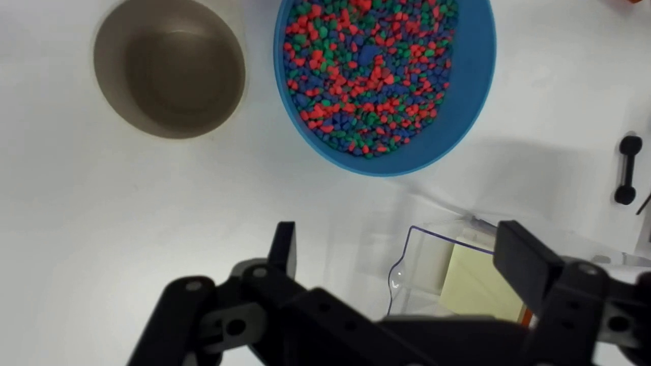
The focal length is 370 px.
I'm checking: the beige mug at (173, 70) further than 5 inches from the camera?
Yep.
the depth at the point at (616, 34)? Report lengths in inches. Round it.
I'd say 16 inches.
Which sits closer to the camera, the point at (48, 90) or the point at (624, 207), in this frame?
The point at (48, 90) is in front.
